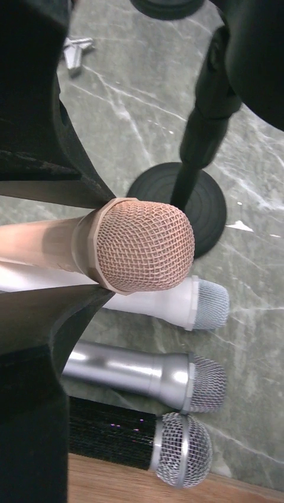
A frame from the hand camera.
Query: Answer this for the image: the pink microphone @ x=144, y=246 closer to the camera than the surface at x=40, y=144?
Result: No.
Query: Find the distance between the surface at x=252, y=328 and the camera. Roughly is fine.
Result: About 10 in from the camera.
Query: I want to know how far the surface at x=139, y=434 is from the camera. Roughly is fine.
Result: Maybe 8 in.
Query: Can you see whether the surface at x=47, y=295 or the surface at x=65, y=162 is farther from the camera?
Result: The surface at x=47, y=295, it's more distant.
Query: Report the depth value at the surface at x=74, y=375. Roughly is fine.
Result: The camera is 9 in from the surface at x=74, y=375.
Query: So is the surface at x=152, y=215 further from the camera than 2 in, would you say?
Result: Yes.
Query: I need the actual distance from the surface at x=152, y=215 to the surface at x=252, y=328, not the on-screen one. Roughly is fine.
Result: I get 8 in.
